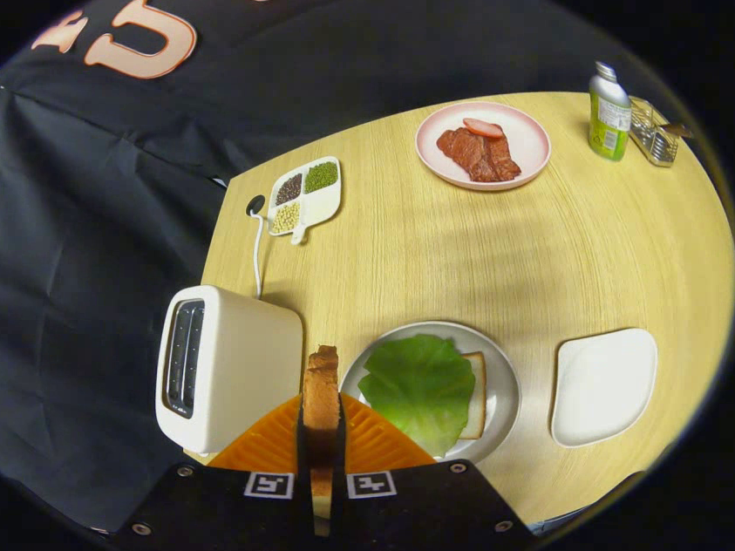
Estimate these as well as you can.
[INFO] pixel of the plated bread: column 478, row 396
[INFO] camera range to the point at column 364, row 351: 312 mm
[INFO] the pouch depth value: not in the image
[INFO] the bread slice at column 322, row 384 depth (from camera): 117 mm
